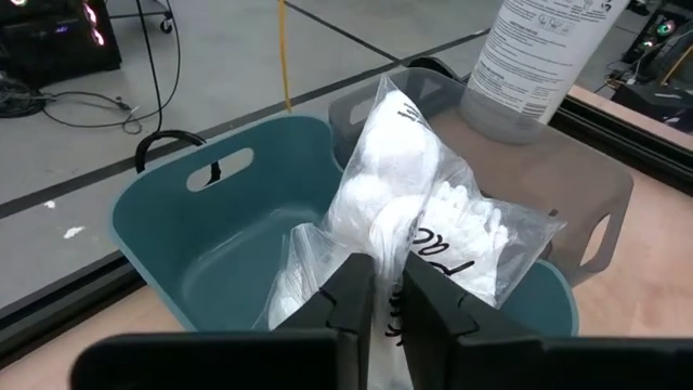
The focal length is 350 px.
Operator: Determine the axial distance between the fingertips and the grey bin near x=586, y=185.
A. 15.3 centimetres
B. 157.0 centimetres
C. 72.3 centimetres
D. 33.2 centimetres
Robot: A. 15.3 centimetres
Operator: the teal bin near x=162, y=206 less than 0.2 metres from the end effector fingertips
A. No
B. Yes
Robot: B. Yes
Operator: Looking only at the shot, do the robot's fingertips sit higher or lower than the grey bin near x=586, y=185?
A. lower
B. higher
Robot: A. lower
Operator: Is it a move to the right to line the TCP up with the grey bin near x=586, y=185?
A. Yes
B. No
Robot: A. Yes
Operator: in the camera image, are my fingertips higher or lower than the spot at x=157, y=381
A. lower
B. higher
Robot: B. higher
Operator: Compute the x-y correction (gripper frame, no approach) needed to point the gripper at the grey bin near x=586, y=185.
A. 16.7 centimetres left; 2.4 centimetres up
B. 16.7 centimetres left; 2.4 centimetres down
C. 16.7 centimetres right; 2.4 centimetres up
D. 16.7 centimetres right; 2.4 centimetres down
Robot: D. 16.7 centimetres right; 2.4 centimetres down
